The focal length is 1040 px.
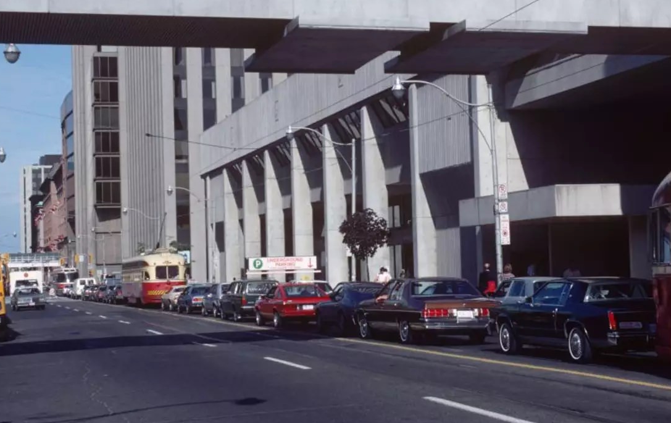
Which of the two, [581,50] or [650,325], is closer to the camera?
[650,325]

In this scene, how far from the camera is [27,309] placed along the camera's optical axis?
226 feet

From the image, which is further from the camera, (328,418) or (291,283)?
(291,283)

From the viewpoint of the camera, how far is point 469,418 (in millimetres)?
11372

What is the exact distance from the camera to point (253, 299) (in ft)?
126

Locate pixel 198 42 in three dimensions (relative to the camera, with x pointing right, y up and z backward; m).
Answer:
(-2.70, 3.34, -20.59)

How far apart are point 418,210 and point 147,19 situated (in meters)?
28.9

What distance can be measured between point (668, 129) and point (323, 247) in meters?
29.5

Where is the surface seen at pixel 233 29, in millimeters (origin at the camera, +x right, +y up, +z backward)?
(-1937, 3441, -19736)

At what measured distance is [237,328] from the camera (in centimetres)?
3382

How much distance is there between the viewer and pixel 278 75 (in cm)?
7724

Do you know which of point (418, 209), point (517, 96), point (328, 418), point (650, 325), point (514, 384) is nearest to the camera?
point (328, 418)

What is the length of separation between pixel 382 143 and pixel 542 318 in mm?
34030

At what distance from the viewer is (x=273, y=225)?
7093cm

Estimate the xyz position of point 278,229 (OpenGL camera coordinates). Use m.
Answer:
(-3.90, -1.22, -70.87)

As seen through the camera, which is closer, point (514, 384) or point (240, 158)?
point (514, 384)

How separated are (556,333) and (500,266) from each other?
13.6m

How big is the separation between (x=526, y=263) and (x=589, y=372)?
86.6 feet

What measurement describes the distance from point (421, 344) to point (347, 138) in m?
35.4

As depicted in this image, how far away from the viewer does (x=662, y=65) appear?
103ft

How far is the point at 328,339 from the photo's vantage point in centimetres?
2630

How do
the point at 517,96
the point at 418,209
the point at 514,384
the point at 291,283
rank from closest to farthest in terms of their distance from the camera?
1. the point at 514,384
2. the point at 291,283
3. the point at 517,96
4. the point at 418,209

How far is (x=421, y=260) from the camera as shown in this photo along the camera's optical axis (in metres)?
46.8
